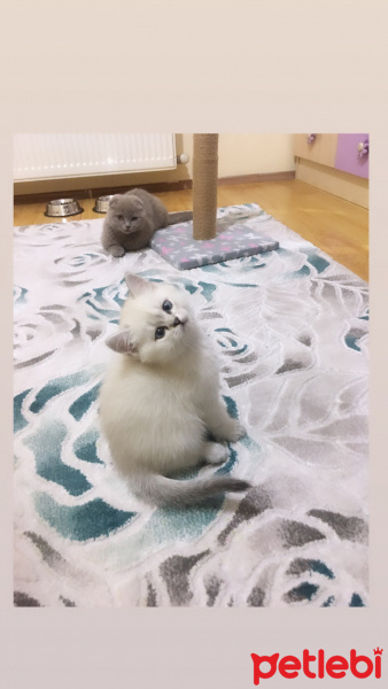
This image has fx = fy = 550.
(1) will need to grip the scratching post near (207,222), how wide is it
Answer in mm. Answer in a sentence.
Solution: From the image, the width of the scratching post near (207,222) is estimated at 302 mm.
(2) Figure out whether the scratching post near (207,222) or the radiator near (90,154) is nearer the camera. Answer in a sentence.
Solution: Of the scratching post near (207,222) and the radiator near (90,154), the one nearer the lens is the scratching post.
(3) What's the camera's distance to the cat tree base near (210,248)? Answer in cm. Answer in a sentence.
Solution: The cat tree base near (210,248) appears at a camera distance of 128.8 cm.
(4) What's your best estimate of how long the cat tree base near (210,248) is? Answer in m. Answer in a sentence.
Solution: Physically, the cat tree base near (210,248) is about 0.299 m in length.
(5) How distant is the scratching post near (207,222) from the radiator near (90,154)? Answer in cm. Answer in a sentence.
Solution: The Euclidean distance from the radiator near (90,154) to the scratching post near (207,222) measures 59.2 cm.
